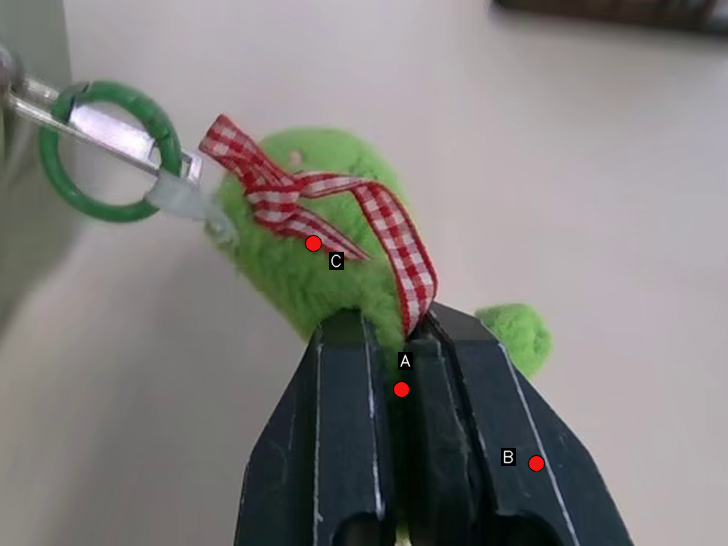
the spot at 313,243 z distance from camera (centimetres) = 9.5
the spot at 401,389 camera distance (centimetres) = 8.2
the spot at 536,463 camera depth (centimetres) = 6.2
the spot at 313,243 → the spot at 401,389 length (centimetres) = 2.7
